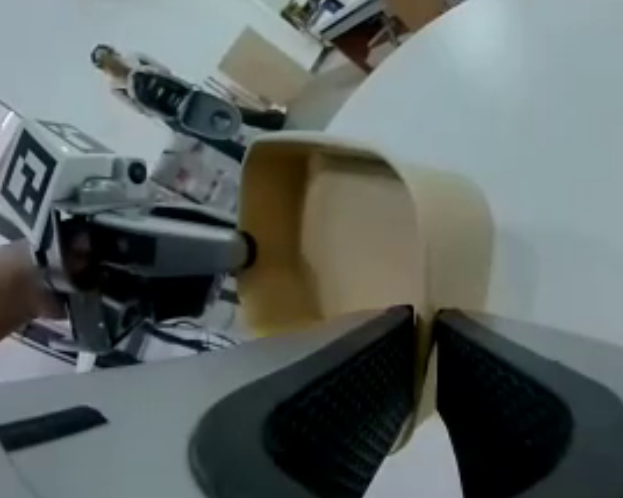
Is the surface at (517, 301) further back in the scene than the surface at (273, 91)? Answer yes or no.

no

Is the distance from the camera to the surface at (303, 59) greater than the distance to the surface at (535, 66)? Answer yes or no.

yes

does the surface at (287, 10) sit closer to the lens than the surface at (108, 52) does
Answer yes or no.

no

